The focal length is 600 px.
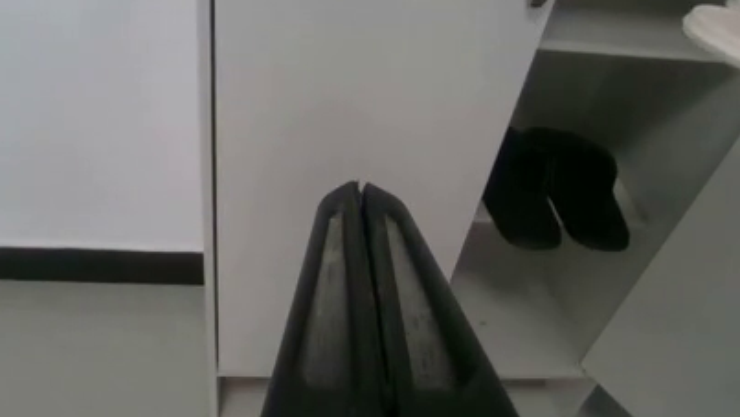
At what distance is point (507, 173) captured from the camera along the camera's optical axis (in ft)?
1.715

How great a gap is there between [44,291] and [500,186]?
1.671ft

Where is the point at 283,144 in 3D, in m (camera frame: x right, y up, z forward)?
(-0.050, 0.037, 0.344)

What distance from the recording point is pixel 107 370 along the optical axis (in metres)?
0.594

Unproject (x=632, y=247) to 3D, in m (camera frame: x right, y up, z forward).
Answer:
(0.220, -0.033, 0.529)

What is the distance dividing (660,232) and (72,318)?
581 millimetres

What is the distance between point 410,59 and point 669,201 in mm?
278

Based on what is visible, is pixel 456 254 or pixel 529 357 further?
pixel 529 357

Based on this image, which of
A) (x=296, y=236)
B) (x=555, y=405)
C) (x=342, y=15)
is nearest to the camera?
(x=342, y=15)

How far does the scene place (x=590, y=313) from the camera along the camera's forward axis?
22.99 inches

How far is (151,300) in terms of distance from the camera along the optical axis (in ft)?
2.179

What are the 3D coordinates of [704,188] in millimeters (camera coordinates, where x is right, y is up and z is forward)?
(233, 14, 446)

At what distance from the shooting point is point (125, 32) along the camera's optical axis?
0.491 meters

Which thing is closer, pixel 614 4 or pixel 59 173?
pixel 614 4

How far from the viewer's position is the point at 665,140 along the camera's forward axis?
1.637 feet

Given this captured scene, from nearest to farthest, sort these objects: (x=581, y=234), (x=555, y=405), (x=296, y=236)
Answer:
1. (x=296, y=236)
2. (x=581, y=234)
3. (x=555, y=405)

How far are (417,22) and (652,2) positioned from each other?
0.248 meters

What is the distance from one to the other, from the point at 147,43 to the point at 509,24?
31.9 cm

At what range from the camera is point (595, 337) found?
574mm

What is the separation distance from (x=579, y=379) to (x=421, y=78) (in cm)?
38.3

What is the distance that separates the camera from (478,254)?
67.4 centimetres

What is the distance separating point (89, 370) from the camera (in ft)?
1.935

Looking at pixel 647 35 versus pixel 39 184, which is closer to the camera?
pixel 647 35
